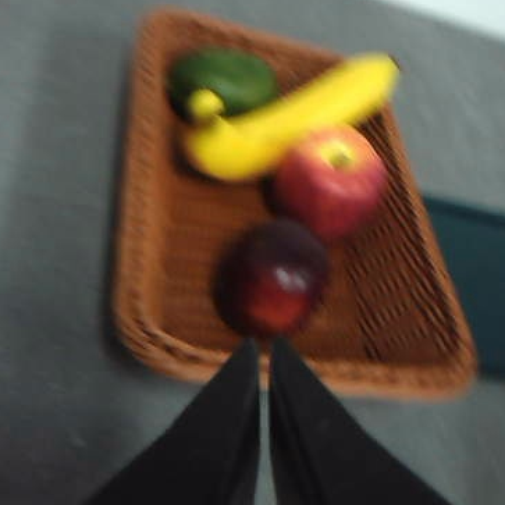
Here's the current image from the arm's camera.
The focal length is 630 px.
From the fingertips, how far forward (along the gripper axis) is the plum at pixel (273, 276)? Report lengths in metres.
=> That'd be 0.187 m.
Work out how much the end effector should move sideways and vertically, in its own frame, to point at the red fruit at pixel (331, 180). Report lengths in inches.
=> Move 1.6 in right and 1.9 in down.
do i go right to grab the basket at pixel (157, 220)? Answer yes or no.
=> no
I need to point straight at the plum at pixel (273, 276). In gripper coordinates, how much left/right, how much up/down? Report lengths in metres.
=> To center the plum at pixel (273, 276) on the tool axis, the gripper moves 0.003 m right and 0.077 m down.
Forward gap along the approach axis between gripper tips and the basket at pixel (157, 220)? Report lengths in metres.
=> Estimated 0.223 m.
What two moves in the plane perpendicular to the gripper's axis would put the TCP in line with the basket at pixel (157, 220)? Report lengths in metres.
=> The gripper should go 0.061 m left and 0.061 m down.
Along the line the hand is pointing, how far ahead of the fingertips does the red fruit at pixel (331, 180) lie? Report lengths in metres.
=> Something like 0.259 m.
